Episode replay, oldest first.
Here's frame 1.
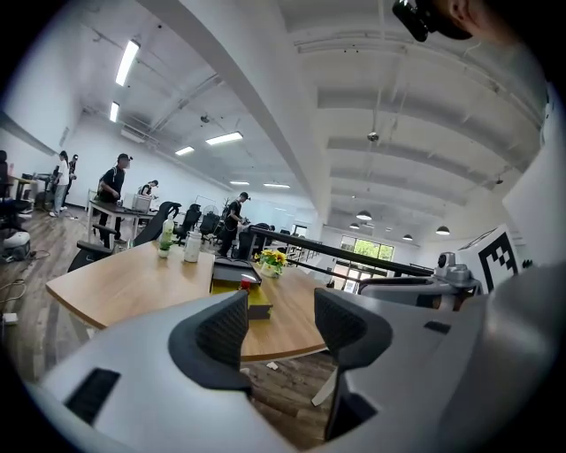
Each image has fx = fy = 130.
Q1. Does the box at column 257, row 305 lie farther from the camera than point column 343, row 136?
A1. no

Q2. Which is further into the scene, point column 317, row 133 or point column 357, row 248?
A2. point column 357, row 248

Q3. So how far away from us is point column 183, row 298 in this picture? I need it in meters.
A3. 0.34 m

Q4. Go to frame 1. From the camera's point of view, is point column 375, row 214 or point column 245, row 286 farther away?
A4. point column 375, row 214

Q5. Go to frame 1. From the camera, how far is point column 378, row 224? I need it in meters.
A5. 5.53 m

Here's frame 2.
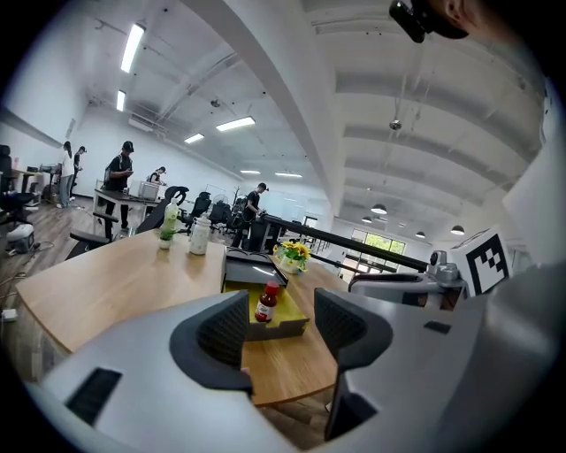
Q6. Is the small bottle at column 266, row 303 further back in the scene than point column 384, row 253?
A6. no

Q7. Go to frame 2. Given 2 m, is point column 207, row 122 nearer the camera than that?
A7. no

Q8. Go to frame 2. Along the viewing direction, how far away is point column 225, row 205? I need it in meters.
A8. 4.16 m

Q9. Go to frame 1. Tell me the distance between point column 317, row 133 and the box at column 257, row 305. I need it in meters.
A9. 3.15 m

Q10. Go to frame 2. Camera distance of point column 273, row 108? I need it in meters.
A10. 2.52 m

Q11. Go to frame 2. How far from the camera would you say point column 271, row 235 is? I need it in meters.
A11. 1.50 m

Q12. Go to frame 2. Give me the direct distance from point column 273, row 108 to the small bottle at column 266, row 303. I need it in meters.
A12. 3.72 m

